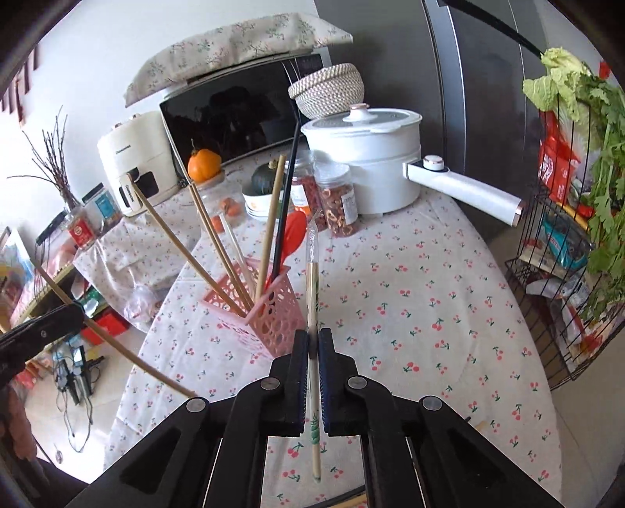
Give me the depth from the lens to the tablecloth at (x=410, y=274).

0.329 m

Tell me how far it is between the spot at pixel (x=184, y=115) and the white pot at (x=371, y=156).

0.473 m

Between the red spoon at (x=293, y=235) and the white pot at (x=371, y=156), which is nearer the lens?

The red spoon

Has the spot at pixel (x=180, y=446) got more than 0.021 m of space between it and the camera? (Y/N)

Y

